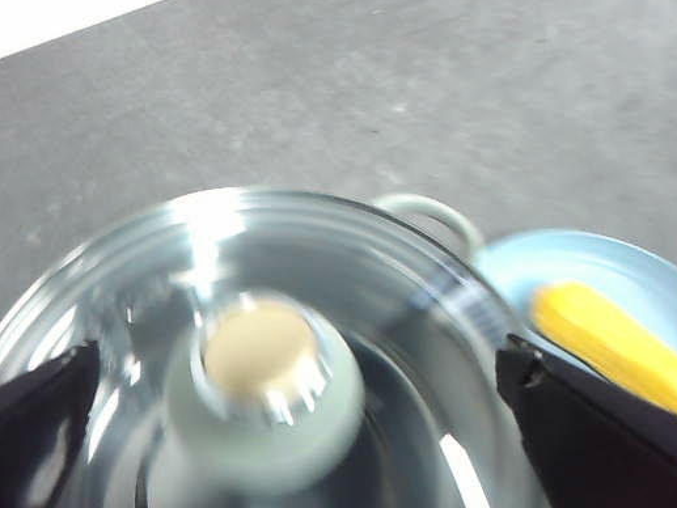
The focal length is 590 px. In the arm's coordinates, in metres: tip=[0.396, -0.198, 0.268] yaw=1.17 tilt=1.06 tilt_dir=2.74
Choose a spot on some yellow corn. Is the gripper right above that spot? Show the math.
Yellow corn: at (572, 313)
Going straight down, the gripper lands at: (303, 478)
Gap right in the picture ≈ 0.174 m
Gap up in the picture ≈ 0.145 m
Picture right, in the arm's axes = (cos(yaw), sin(yaw)) = (cos(1.17), sin(1.17)) = (0.390, 0.921)
Picture up, in the arm's axes = (-sin(yaw), cos(yaw)) = (-0.921, 0.390)
Move = gap right × picture right + gap up × picture up = 0.174 × (0.390, 0.921) + 0.145 × (-0.921, 0.390) = (-0.066, 0.217) m
Goal = tip + move = (0.396, -0.198) + (-0.066, 0.217) = (0.330, 0.019) m
Distance to move = √((-0.066)² + 0.217²) = 0.227 m
Lined up (within 0.02 m)? 0.227 ≥ 0.02, so no
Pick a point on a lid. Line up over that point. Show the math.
Lid: at (436, 474)
Going straight down, the gripper lands at: (303, 478)
Gap right in the picture ≈ 0.068 m
Gap up in the picture ≈ 0.040 m
Picture right, in the arm's axes = (cos(yaw), sin(yaw)) = (cos(1.17), sin(1.17)) = (0.390, 0.921)
Picture up, in the arm's axes = (-sin(yaw), cos(yaw)) = (-0.921, 0.390)
Move = gap right × picture right + gap up × picture up = 0.068 × (0.390, 0.921) + 0.040 × (-0.921, 0.390) = (-0.010, 0.078) m
Goal = tip + move = (0.396, -0.198) + (-0.010, 0.078) = (0.386, -0.120) m
Distance to move = √((-0.010)² + 0.078²) = 0.079 m
Lined up before the move (within 0.02 m)? 0.079 ≥ 0.02, so no
